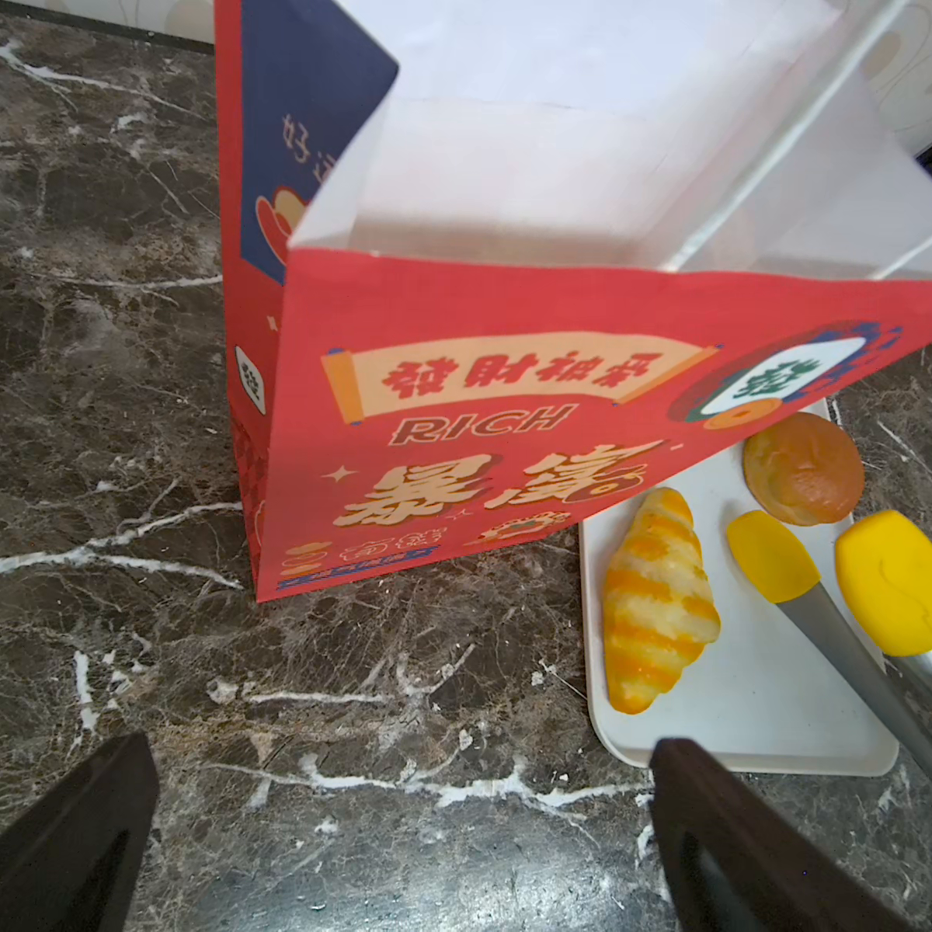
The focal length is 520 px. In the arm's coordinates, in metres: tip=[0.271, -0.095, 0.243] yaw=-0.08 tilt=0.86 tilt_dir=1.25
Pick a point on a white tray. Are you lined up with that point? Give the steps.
White tray: at (761, 700)
Going straight down, the gripper lands at: (297, 700)
Gap right in the picture ≈ 0.348 m
Gap up in the picture ≈ -0.006 m
Picture right, in the arm's axes = (cos(yaw), sin(yaw)) = (cos(-0.08), sin(-0.08)) = (0.997, -0.080)
Picture up, in the arm's axes = (-sin(yaw), cos(yaw)) = (0.080, 0.997)
Move = gap right × picture right + gap up × picture up = 0.348 × (0.997, -0.080) + (-0.006) × (0.080, 0.997) = (0.346, -0.034) m
Target = tip + move = (0.271, -0.095) + (0.346, -0.034) = (0.617, -0.129) m
Length of the move = √(0.346² + (-0.034)²) = 0.348 m
Lined up (within 0.02 m)? 0.348 ≥ 0.02, so no
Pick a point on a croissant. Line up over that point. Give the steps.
Croissant: at (663, 623)
Going straight down, the gripper lands at: (297, 700)
Gap right in the picture ≈ 0.231 m
Gap up in the picture ≈ 0.042 m
Picture right, in the arm's axes = (cos(yaw), sin(yaw)) = (cos(-0.08), sin(-0.08)) = (0.997, -0.080)
Picture up, in the arm's axes = (-sin(yaw), cos(yaw)) = (0.080, 0.997)
Move = gap right × picture right + gap up × picture up = 0.231 × (0.997, -0.080) + 0.042 × (0.080, 0.997) = (0.234, 0.023) m
Target = tip + move = (0.271, -0.095) + (0.234, 0.023) = (0.505, -0.072) m
Length of the move = √(0.234² + 0.023²) = 0.235 m
Already lined up (within 0.02 m)? 0.235 ≥ 0.02, so no
